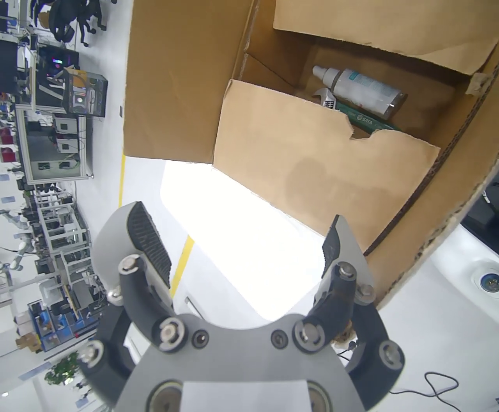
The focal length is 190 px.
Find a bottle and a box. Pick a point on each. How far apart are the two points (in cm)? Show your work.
Bottle: pixel (368, 93), depth ≈ 25.4 cm
Box: pixel (274, 142), depth ≈ 21.6 cm
Offset across the image ≈ 16.5 cm
Depth offset = 25.4 − 21.6 = 3.8 cm
Distance = √(offset across the image² + depth offset²) = √(16.5² + 3.8²) = 16.9 cm
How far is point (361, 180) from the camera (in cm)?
17.0
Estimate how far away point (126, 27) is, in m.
1.71
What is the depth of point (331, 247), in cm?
10.6
